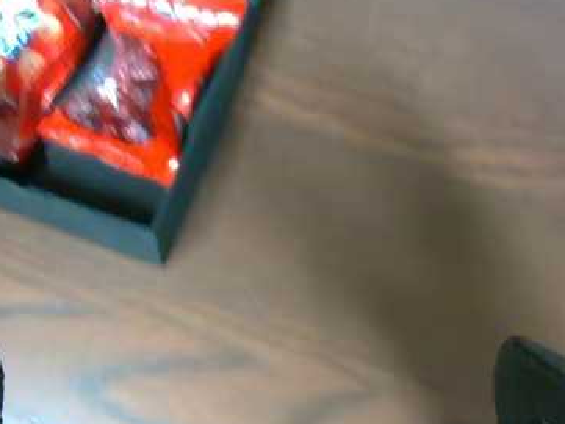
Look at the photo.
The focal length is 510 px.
From the viewpoint of this photo, point <172, 2> is 344 millimetres away.
The vector from point <172, 2> to point <216, 110> has a length of 82 millimetres.
The range from the camera to point <216, 110> is 347 millimetres.
